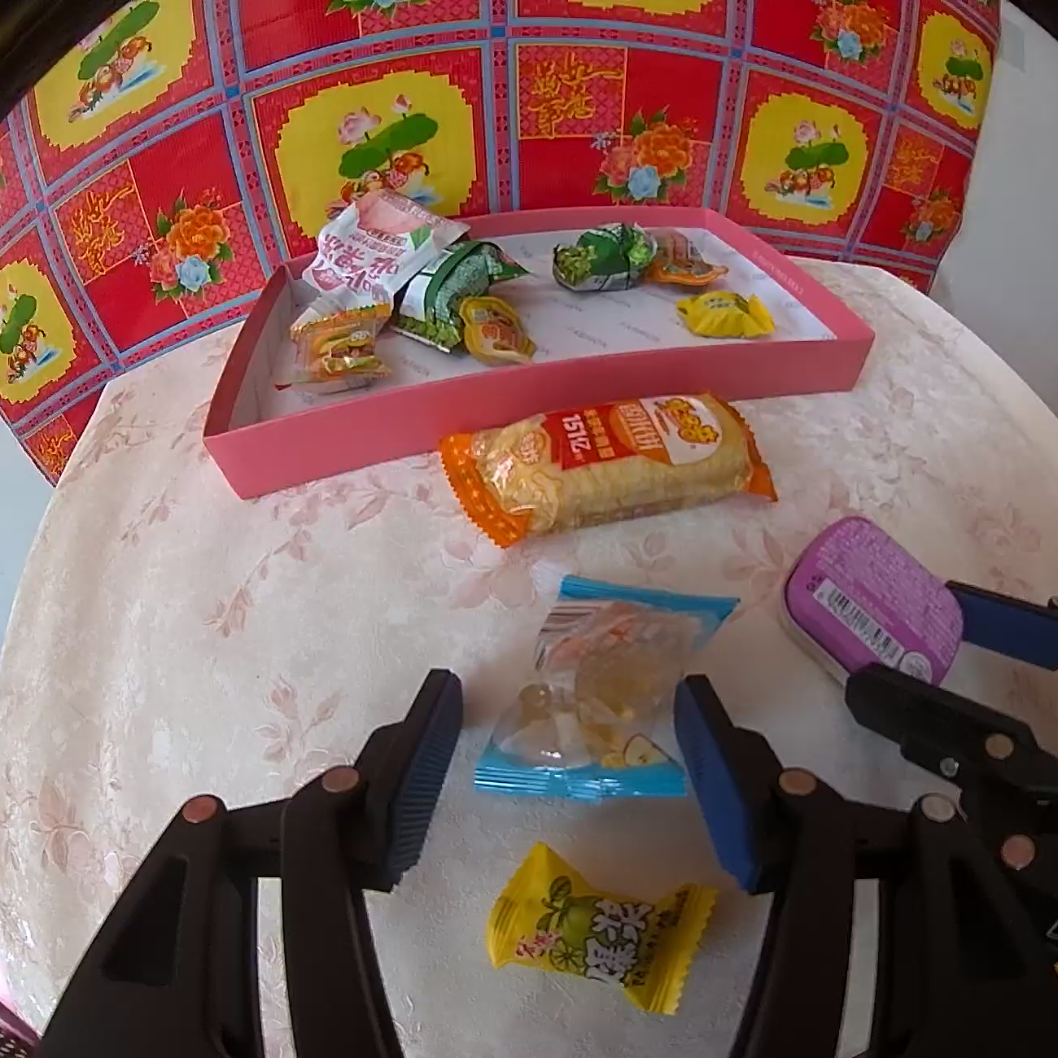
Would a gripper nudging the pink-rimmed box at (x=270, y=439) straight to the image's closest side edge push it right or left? left
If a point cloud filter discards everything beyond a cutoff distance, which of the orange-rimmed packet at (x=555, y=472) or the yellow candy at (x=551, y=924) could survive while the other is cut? the yellow candy
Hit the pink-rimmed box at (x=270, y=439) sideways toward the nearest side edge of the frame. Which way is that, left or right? left
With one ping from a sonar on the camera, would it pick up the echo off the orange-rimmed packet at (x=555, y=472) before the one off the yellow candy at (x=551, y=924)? no
